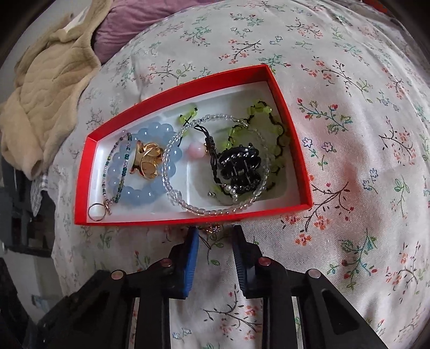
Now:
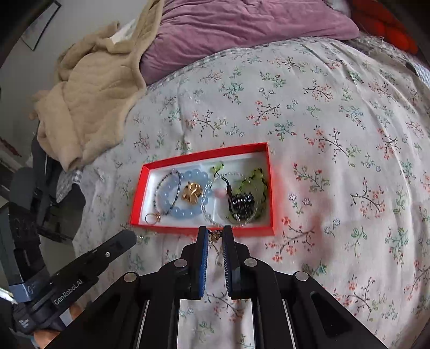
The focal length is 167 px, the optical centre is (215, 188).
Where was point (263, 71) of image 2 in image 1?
[234, 13]
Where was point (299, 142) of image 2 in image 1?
[297, 74]
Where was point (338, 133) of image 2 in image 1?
[342, 65]
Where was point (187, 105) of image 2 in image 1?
[142, 61]
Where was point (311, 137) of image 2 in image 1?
[312, 68]
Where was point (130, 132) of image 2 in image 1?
[82, 113]
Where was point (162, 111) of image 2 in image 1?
[115, 77]
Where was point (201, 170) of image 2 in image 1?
[162, 123]
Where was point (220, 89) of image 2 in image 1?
[182, 35]
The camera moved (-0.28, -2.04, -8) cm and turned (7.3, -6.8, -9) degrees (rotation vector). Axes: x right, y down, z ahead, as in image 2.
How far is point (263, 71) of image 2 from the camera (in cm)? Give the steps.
In image 1: (234, 13)
Lens distortion: too large to triangulate
Depth ≈ 25.3 cm
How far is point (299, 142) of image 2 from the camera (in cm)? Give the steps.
In image 1: (297, 74)
Lens distortion: too large to triangulate
Depth ≈ 20.6 cm
